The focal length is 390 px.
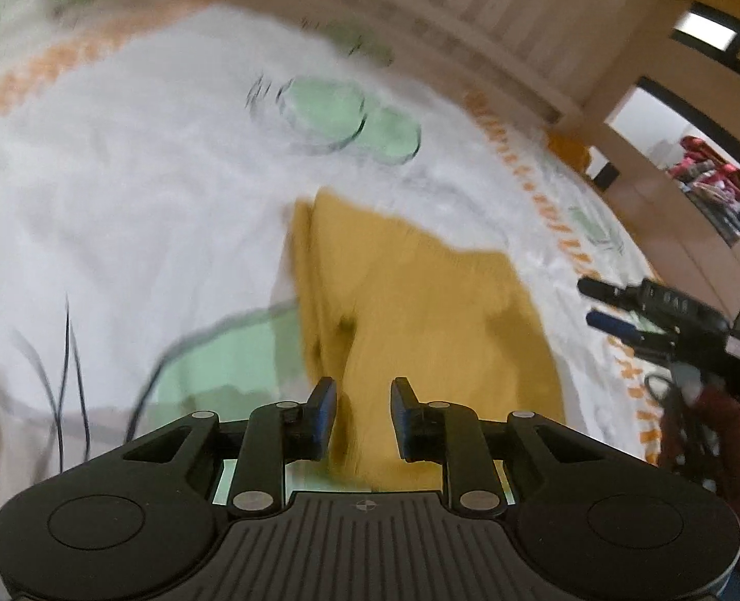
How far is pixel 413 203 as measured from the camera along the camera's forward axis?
0.44m

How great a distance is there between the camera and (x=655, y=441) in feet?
1.19

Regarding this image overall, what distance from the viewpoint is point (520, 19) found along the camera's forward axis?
102.4 cm

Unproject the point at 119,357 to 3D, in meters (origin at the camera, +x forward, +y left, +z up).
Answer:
(0.165, 0.128, -0.029)

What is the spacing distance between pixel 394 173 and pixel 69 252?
0.39 m

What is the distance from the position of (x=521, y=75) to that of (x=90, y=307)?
4.817 feet

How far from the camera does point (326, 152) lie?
17.15 inches

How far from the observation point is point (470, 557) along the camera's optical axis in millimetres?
48

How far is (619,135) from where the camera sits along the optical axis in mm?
1090

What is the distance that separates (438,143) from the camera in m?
0.63

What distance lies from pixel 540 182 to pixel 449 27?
67.4 cm

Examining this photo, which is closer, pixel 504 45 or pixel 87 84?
pixel 87 84

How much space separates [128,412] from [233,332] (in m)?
0.08

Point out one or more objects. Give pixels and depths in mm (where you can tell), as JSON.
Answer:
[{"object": "red sleeve", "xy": [730, 446]}, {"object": "doorway", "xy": [705, 178]}, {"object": "mustard-yellow knit garment", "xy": [421, 317]}, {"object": "white bed sheet", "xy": [138, 188], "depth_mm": 247}]

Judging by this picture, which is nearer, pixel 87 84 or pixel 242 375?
pixel 242 375

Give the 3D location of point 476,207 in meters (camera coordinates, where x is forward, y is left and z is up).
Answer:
(0.519, -0.151, 0.132)

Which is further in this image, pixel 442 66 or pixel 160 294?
pixel 442 66

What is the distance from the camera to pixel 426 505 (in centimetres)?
6.1
